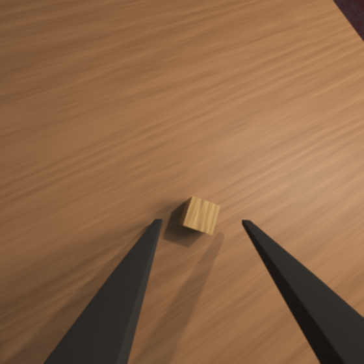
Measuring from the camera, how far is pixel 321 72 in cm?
21.6

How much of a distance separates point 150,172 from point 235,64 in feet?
0.499

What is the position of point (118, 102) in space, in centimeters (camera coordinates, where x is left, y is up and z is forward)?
(5.9, 7.4, 16.9)

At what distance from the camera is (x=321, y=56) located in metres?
0.221

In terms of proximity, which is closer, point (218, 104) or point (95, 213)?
point (95, 213)

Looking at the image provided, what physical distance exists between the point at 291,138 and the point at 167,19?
186 mm

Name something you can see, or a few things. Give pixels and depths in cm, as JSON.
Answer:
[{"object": "block", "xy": [199, 215], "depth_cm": 13.6}]

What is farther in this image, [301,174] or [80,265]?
[301,174]

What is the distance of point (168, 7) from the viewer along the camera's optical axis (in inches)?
7.93

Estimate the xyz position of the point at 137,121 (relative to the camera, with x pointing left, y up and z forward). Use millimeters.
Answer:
(41, 57, 169)

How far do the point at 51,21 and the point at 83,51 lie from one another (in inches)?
1.76

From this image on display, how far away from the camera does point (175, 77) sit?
18.4 centimetres

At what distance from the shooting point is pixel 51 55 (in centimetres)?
17.0

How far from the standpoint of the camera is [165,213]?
0.509 ft

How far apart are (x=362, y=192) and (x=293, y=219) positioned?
0.087 meters

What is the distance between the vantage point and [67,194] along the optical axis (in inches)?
5.78

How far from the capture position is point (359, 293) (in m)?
0.166
